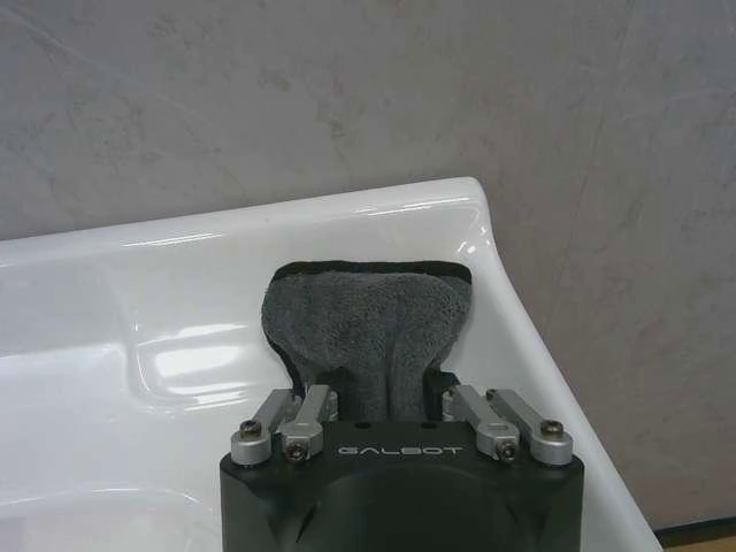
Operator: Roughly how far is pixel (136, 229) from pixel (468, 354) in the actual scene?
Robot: 18.9 cm.
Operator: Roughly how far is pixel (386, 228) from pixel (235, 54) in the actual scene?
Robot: 11.0 cm.
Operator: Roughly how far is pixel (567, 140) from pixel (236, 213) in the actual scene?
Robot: 19.2 cm.
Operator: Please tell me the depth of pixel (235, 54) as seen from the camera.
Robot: 20.1 cm.
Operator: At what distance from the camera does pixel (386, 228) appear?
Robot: 24.1 cm.
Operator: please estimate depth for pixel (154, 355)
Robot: 25.4 cm.
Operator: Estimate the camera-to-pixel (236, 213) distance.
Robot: 24.9 cm.
